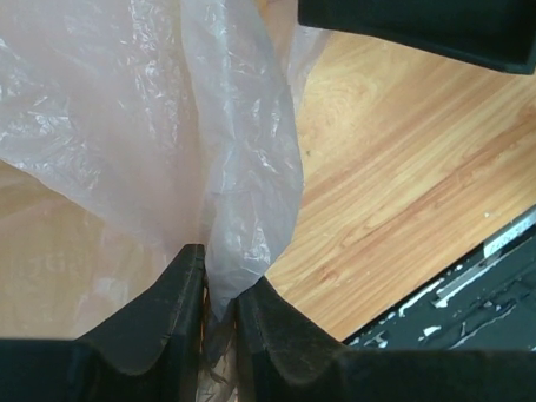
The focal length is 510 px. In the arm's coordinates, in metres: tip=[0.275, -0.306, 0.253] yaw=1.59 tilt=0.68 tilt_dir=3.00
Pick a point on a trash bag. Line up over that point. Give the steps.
Trash bag: pixel (6, 76)
Spot straight below the gripper: (180, 155)
Offset right in the picture ~ -0.077 m
Offset up in the picture ~ 0.051 m
Picture right, in the arm's axes = (cos(yaw), sin(yaw)) = (cos(1.59), sin(1.59)) = (-0.019, 1.000)
Picture up, in the arm's axes = (-sin(yaw), cos(yaw)) = (-1.000, -0.019)
Move = offset right * picture right + offset up * picture up = -0.077 * (-0.019, 1.000) + 0.051 * (-1.000, -0.019) = (-0.050, -0.078) m
Goal = tip + move = (0.275, -0.306) + (-0.050, -0.078) = (0.225, -0.384) m
Length of the move = sqrt((-0.050)**2 + (-0.078)**2) = 0.093 m
Lined up before moving (within 0.02 m)? 0.093 >= 0.02, so no
